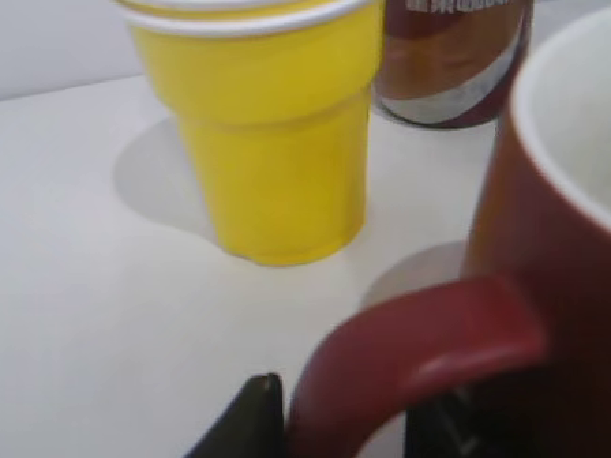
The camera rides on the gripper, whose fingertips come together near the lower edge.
Pointing the fingers straight at the yellow paper cup located at (252, 104) calls for a shift of 20 millimetres to the left and 51 millimetres up.
The left/right gap between the gripper fingers and the brown coffee bottle located at (457, 29) measures 38 millimetres to the right.
To line the gripper up with the brown coffee bottle located at (457, 29) in its own frame, it must move 63 millimetres up.
Along the gripper's pointing direction, the brown coffee bottle located at (457, 29) lies ahead of the fingertips by 126 millimetres.
